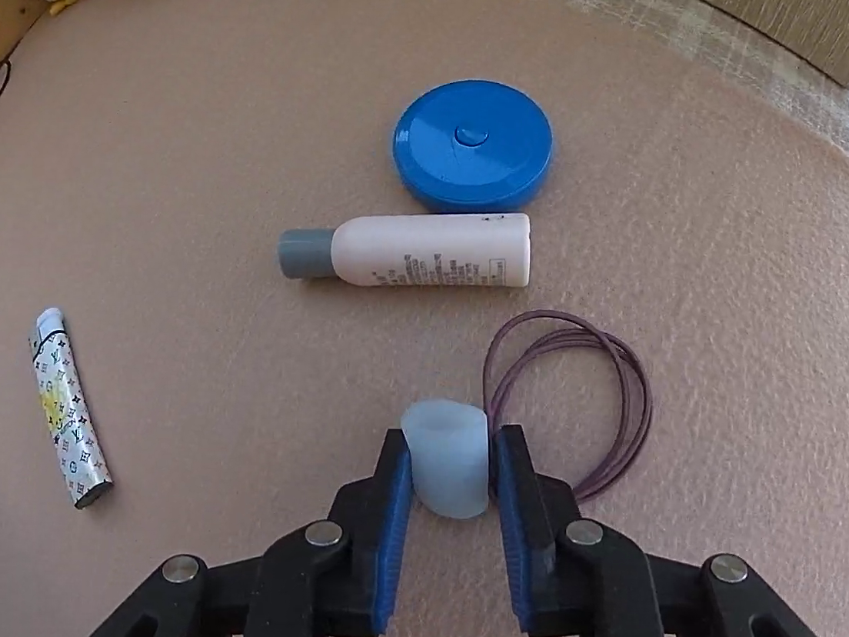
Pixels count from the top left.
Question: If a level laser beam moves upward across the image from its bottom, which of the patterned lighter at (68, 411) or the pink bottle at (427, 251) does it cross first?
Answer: the patterned lighter

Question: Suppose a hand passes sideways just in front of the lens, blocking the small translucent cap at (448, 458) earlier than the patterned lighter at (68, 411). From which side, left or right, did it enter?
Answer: right

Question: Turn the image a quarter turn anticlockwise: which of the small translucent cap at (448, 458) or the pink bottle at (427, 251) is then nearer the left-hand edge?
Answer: the pink bottle

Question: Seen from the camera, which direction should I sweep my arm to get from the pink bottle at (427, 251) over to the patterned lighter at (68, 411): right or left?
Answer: left

